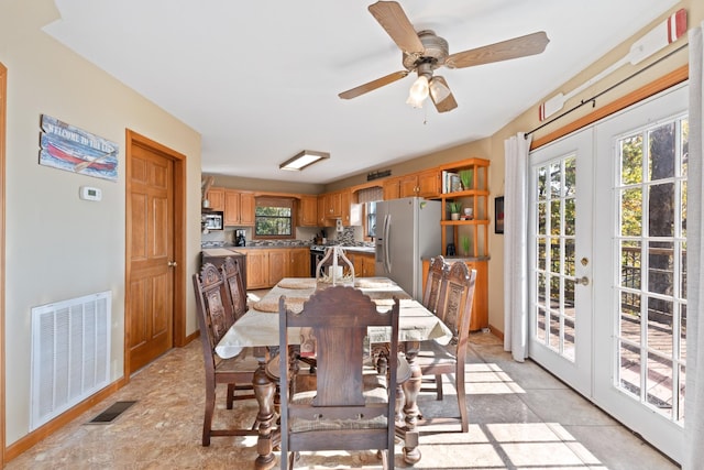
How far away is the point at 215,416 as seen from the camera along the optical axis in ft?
7.27

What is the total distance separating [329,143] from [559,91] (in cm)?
260

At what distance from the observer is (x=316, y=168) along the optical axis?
237 inches

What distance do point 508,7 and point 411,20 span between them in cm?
50

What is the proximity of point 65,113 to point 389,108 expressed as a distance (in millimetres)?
2460

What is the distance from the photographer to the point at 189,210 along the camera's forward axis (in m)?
3.65

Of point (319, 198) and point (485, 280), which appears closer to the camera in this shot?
point (485, 280)

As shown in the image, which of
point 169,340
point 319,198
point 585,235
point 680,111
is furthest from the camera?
point 319,198

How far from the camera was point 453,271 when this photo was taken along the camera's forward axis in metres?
2.18

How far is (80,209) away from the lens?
2.23 meters

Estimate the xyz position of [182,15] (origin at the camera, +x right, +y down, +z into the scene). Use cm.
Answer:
(-92, -119, 178)

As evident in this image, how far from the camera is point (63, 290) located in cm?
210

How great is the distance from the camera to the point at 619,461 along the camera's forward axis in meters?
1.74

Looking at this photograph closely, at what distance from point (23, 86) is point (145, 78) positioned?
2.71 feet

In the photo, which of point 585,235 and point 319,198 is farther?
point 319,198

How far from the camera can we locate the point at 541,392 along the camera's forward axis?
2.53m

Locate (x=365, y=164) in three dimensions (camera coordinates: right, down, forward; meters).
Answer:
(0.24, -1.24, 5.78)

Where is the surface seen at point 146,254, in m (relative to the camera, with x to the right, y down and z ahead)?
(-1.91, 0.18, 3.06)

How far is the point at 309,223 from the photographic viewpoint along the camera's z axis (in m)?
7.82

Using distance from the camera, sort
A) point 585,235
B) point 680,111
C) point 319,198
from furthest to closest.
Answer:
point 319,198 > point 585,235 > point 680,111

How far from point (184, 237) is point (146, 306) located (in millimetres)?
803

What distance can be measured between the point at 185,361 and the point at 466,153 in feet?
13.3

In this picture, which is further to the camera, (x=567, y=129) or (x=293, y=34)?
(x=567, y=129)
